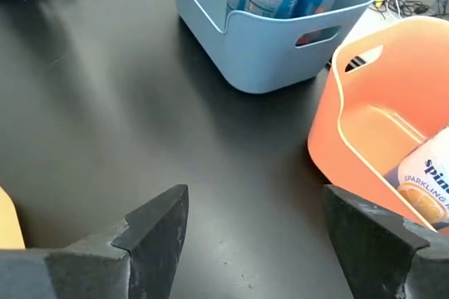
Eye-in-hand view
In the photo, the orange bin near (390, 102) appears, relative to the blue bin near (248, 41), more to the right.
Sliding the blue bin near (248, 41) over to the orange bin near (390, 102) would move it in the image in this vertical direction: down.
